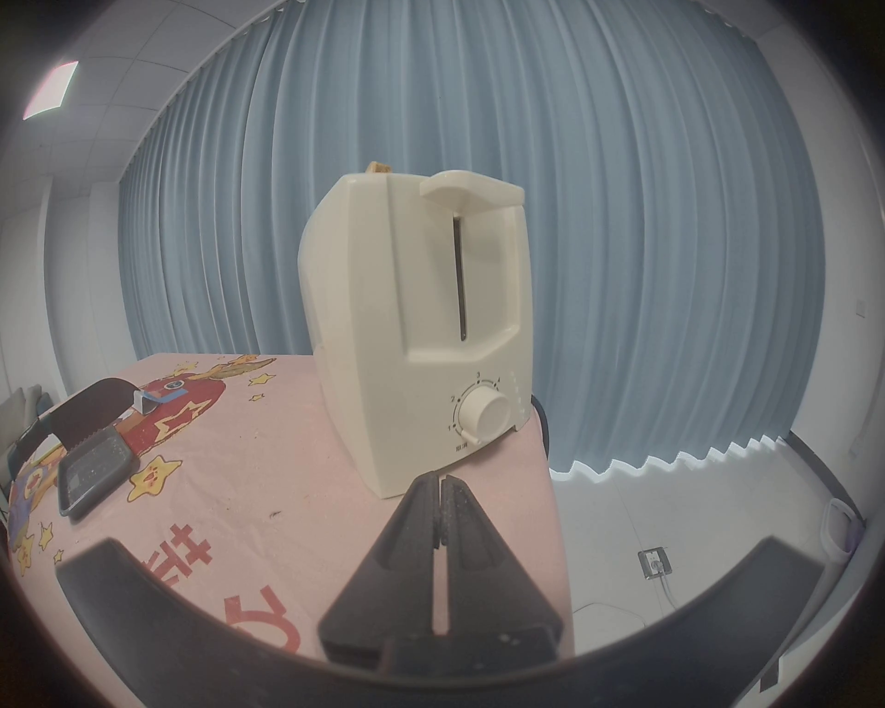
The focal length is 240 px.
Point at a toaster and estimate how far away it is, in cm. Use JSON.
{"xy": [416, 276], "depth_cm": 10.0}
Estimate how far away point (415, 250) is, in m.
0.10
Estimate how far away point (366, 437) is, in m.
0.11
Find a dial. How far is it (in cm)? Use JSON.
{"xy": [484, 414], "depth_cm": 12.1}
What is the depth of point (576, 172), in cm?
58.6
